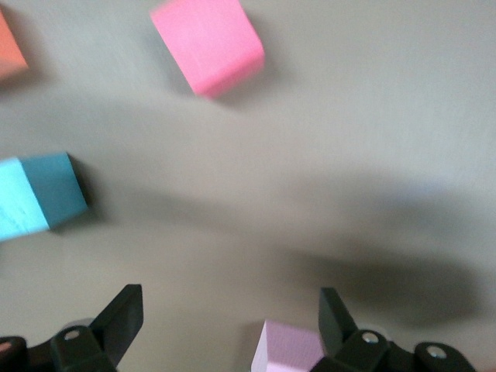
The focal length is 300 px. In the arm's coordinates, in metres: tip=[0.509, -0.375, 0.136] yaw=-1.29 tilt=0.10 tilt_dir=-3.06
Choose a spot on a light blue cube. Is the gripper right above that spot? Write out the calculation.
Light blue cube: at (40, 191)
Where the gripper would land: (243, 225)
Error right in the picture ≈ -0.166 m
Error up in the picture ≈ 0.047 m
Picture right, in the arm's axes = (cos(yaw), sin(yaw)) = (cos(-1.29), sin(-1.29)) = (0.277, -0.961)
Picture up, in the arm's axes = (-sin(yaw), cos(yaw)) = (0.961, 0.277)
Move = error right × picture right + error up × picture up = -0.166 × (0.277, -0.961) + 0.047 × (0.961, 0.277) = (-0.001, 0.173) m
Target = tip + move = (0.509, -0.375) + (-0.001, 0.173) = (0.508, -0.202) m
Length of the move = √((-0.001)² + 0.173²) = 0.173 m
Lined up (within 0.02 m)? 0.173 ≥ 0.02, so no
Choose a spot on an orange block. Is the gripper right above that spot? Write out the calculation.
Orange block: at (12, 62)
Where the gripper would land: (243, 225)
Error right in the picture ≈ -0.195 m
Error up in the picture ≈ 0.155 m
Picture right, in the arm's axes = (cos(yaw), sin(yaw)) = (cos(-1.29), sin(-1.29)) = (0.277, -0.961)
Picture up, in the arm's axes = (-sin(yaw), cos(yaw)) = (0.961, 0.277)
Move = error right × picture right + error up × picture up = -0.195 × (0.277, -0.961) + 0.155 × (0.961, 0.277) = (0.095, 0.230) m
Target = tip + move = (0.509, -0.375) + (0.095, 0.230) = (0.604, -0.145) m
Length of the move = √(0.095² + 0.230²) = 0.249 m
Lined up (within 0.02 m)? 0.249 ≥ 0.02, so no
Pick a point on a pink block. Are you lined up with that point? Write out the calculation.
Pink block: at (209, 35)
Where the gripper would land: (243, 225)
Error right in the picture ≈ -0.017 m
Error up in the picture ≈ 0.160 m
Picture right, in the arm's axes = (cos(yaw), sin(yaw)) = (cos(-1.29), sin(-1.29)) = (0.277, -0.961)
Picture up, in the arm's axes = (-sin(yaw), cos(yaw)) = (0.961, 0.277)
Move = error right × picture right + error up × picture up = -0.017 × (0.277, -0.961) + 0.160 × (0.961, 0.277) = (0.149, 0.061) m
Target = tip + move = (0.509, -0.375) + (0.149, 0.061) = (0.658, -0.314) m
Length of the move = √(0.149² + 0.061²) = 0.161 m
Lined up (within 0.02 m)? 0.161 ≥ 0.02, so no
